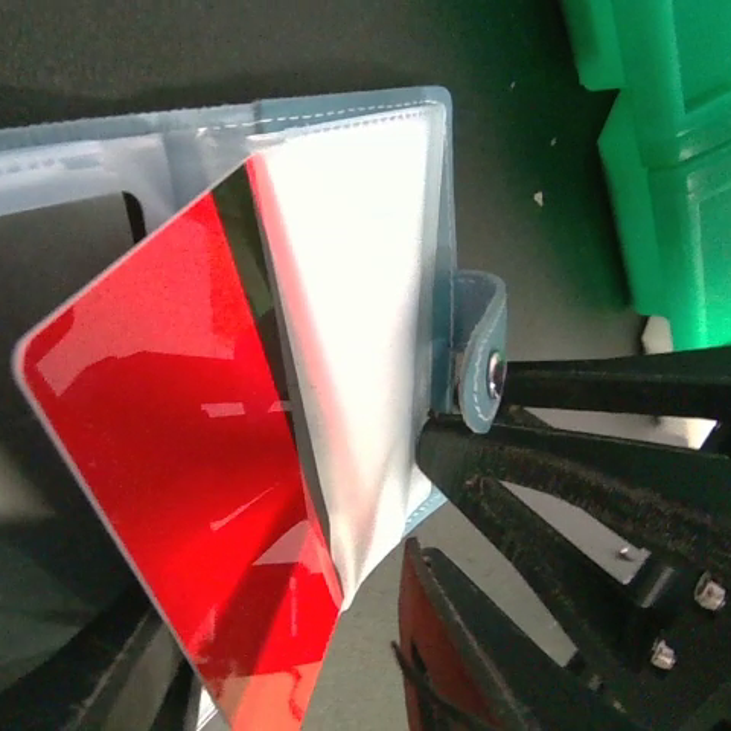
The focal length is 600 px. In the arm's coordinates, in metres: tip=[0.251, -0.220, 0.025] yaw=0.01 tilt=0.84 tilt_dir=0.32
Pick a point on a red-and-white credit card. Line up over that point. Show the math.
Red-and-white credit card: at (177, 457)
Spot straight below the gripper: (288, 568)
Error right in the image ≈ -0.023 m
Error up in the image ≈ 0.026 m
Image right, in the arm's axes = (cos(yaw), sin(yaw)) = (cos(0.01), sin(0.01)) = (1.000, 0.010)
Image up, in the arm's axes = (-sin(yaw), cos(yaw)) = (-0.010, 1.000)
Move = error right × image right + error up × image up = -0.023 × (1.000, 0.010) + 0.026 × (-0.010, 1.000) = (-0.023, 0.026) m
New position = tip + move = (0.251, -0.220) + (-0.023, 0.026) = (0.228, -0.194) m
Length of the move = √((-0.023)² + 0.026²) = 0.035 m
Lined up before moving (within 0.02 m)? 0.035 ≥ 0.02, so no
